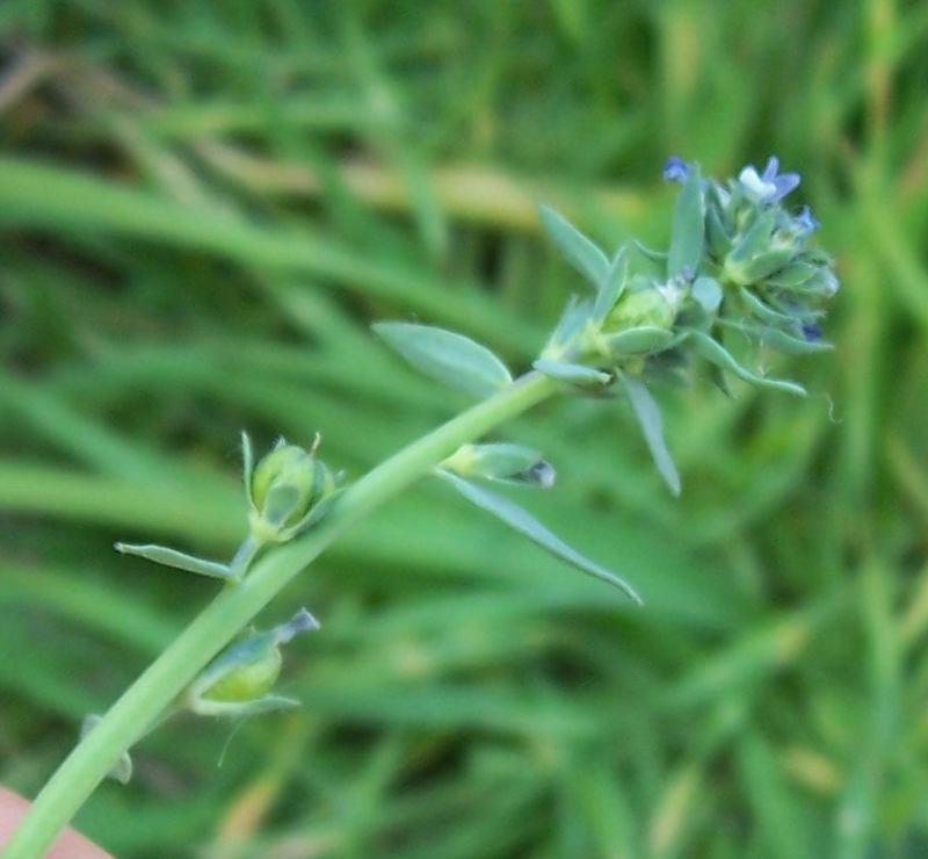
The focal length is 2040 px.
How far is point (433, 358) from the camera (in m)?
0.117
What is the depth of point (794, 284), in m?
0.110
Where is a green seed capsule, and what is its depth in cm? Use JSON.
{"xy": [287, 491], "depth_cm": 10.7}
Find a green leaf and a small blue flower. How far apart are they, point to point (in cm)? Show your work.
Green leaf: pixel (536, 532), depth ≈ 11.0 cm
Small blue flower: pixel (768, 181), depth ≈ 11.2 cm
Offset in the image plane ≈ 2.3 cm
Depth offset = 11.2 − 11.0 = 0.2 cm
Total distance = √(offset in the image plane² + depth offset²) = √(2.3² + 0.2²) = 2.3 cm
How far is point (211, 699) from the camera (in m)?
0.109
